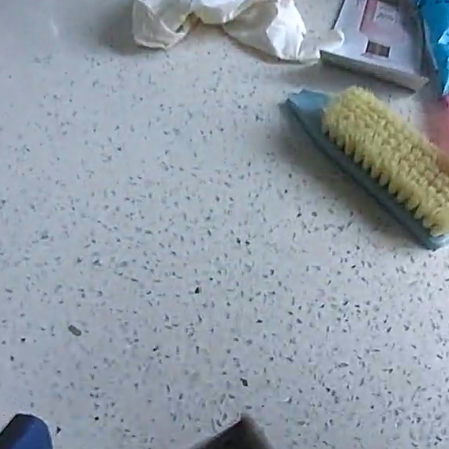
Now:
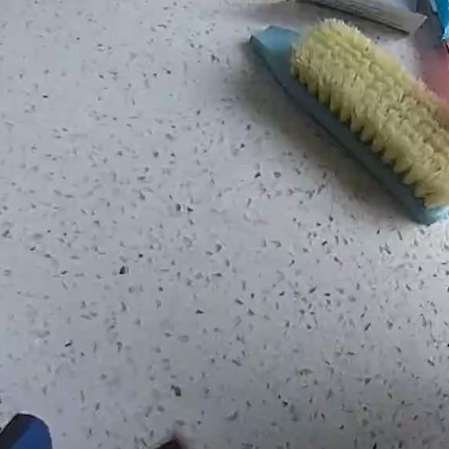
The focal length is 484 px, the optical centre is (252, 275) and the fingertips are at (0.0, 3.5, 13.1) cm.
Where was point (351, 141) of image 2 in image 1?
[372, 185]
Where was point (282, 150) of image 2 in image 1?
[317, 194]
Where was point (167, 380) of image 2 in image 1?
[237, 374]
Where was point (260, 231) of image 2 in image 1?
[303, 258]
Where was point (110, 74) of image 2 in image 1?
[173, 131]
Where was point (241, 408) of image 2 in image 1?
[294, 394]
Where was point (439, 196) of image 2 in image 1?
[442, 227]
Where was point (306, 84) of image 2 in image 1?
[335, 140]
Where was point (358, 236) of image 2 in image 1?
[380, 260]
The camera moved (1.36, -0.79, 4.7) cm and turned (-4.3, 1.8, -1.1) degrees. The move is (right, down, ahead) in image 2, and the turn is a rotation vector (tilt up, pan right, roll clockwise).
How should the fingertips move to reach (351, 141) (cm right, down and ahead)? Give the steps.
In image 1: (372, 185)
Lens distortion: small
Corrected for the turn = (372, 185) rotated by (4.3, -1.8, 1.1) degrees = (360, 150)
Shift in x = 360 - 351 = 9 px, too small to triangulate
Depth by eye: about 17.4 cm
Right of the camera: about 3.7 cm
Down from the camera: about -5.1 cm
Offset = (right, down, depth) - fingertips = (3.7, -5.1, 17.4) - (0.0, 3.5, 13.1) = (3.7, -8.6, 4.3) cm
Would closing now pinch that exact spot? no
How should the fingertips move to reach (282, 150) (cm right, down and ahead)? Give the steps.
In image 1: (317, 194)
Lens distortion: small
Corrected for the turn = (317, 194) rotated by (4.3, -1.8, 1.1) degrees = (304, 158)
Shift in x = 304 - 282 = 22 px
Pixels from centre = 304 - 252 = 52 px
Depth = (focal length * move right - pixels from centre * move ahead) / shift = (484 * 1.36 - 52 * 4.7) / 22 = (658.24 - 244.4) / 22 = 413.84 / 22 = 18.8 cm
Right of the camera = (x - centre x) * depth / focal length = (282 - 252) * 18.8 / 484 = 1.2 cm
Down from the camera = (y - centre y) * depth / focal length = (150 - 275) * 18.8 / 484 = -4.9 cm
Offset = (right, down, depth) - fingertips = (1.2, -4.9, 18.8) - (0.0, 3.5, 13.1) = (1.2, -8.4, 5.7) cm
Would closing now pinch that exact spot? no
